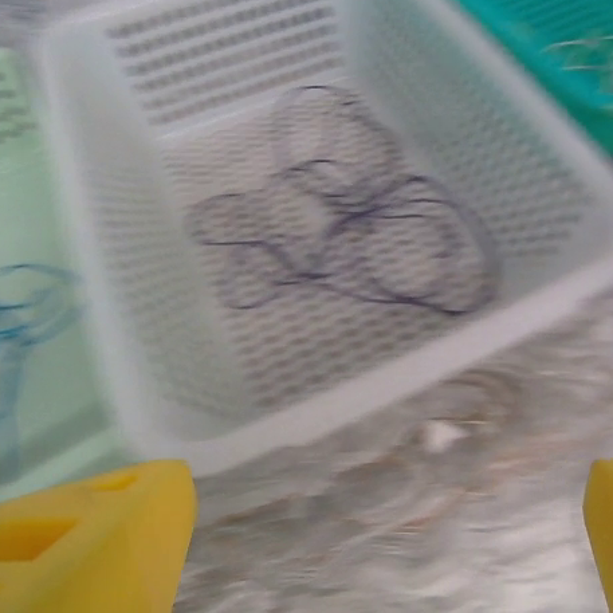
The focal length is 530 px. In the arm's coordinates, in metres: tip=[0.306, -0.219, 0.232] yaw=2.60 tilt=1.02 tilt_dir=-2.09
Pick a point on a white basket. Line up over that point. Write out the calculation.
White basket: at (166, 77)
Spot straight below the gripper: (405, 582)
Gap right in the picture: about -0.177 m
Gap up in the picture: about 0.342 m
Picture right, in the arm's axes = (cos(yaw), sin(yaw)) = (cos(2.60), sin(2.60)) = (-0.857, 0.516)
Picture up, in the arm's axes = (-sin(yaw), cos(yaw)) = (-0.516, -0.857)
Move = gap right * picture right + gap up * picture up = -0.177 * (-0.857, 0.516) + 0.342 * (-0.516, -0.857) = (-0.025, -0.384) m
New position = tip + move = (0.306, -0.219) + (-0.025, -0.384) = (0.281, -0.603) m
Distance to move = sqrt((-0.025)^2 + (-0.384)^2) = 0.385 m
Already lined up (within 0.02 m)? 0.385 >= 0.02, so no
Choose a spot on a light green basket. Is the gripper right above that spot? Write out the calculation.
Light green basket: at (27, 424)
Spot straight below the gripper: (405, 582)
Gap right in the picture: about -0.228 m
Gap up in the picture: about 0.084 m
Picture right, in the arm's axes = (cos(yaw), sin(yaw)) = (cos(2.60), sin(2.60)) = (-0.857, 0.516)
Picture up, in the arm's axes = (-sin(yaw), cos(yaw)) = (-0.516, -0.857)
Move = gap right * picture right + gap up * picture up = -0.228 * (-0.857, 0.516) + 0.084 * (-0.516, -0.857) = (0.152, -0.190) m
New position = tip + move = (0.306, -0.219) + (0.152, -0.190) = (0.458, -0.409) m
Distance to move = sqrt(0.152^2 + (-0.190)^2) = 0.243 m
Lined up (within 0.02 m)? 0.243 >= 0.02, so no
